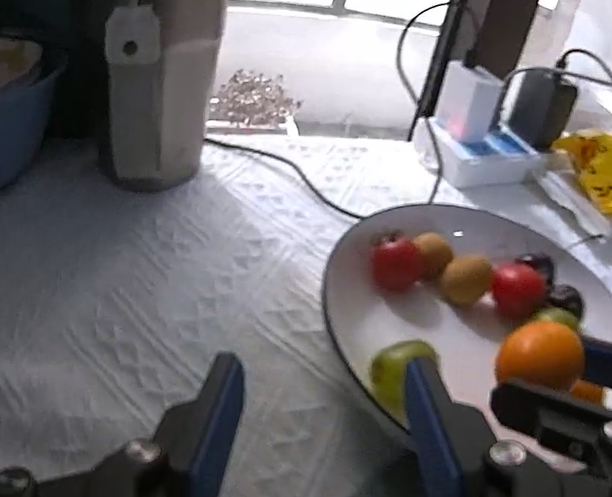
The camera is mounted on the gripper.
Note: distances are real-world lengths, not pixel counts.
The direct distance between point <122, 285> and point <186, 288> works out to 3.4 cm.
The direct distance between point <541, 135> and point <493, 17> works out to 13.6 cm.
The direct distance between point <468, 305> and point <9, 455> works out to 23.3 cm.
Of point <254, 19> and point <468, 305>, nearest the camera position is point <468, 305>.
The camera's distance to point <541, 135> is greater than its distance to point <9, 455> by 21.8 cm.
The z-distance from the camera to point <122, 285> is 21.8 cm.
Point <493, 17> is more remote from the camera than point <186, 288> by 15.8 cm.
